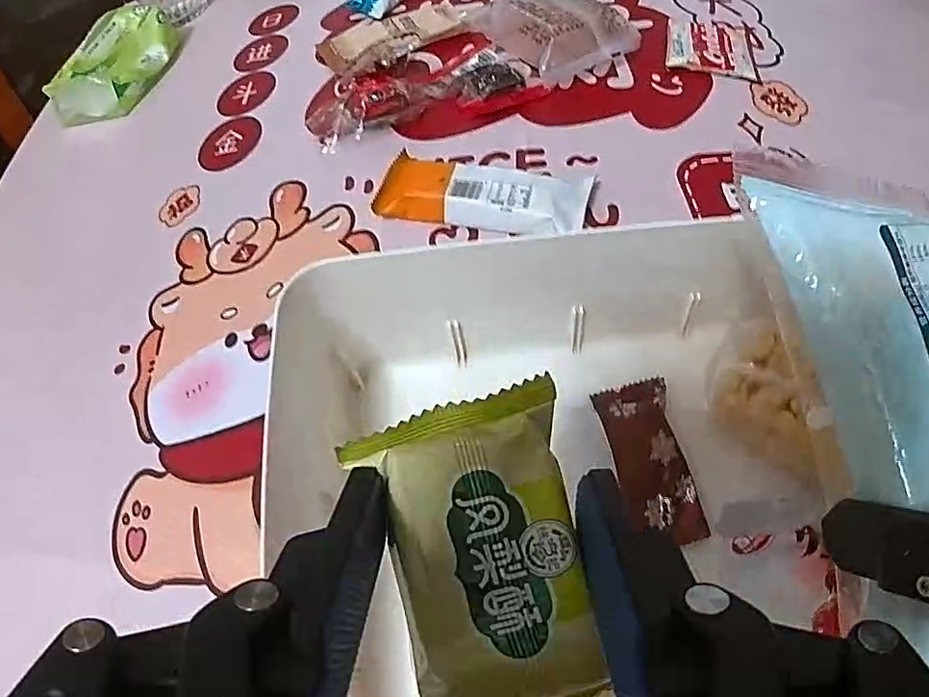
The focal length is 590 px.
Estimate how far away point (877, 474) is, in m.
0.111
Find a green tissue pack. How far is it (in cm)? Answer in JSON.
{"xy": [117, 61], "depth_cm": 46.6}
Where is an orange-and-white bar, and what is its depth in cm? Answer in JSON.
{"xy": [488, 191], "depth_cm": 34.0}
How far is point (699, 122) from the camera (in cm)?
38.5
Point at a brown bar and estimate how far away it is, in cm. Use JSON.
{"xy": [651, 465], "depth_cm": 25.6}
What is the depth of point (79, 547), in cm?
27.0
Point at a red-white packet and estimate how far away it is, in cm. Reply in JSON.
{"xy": [714, 51], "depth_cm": 41.0}
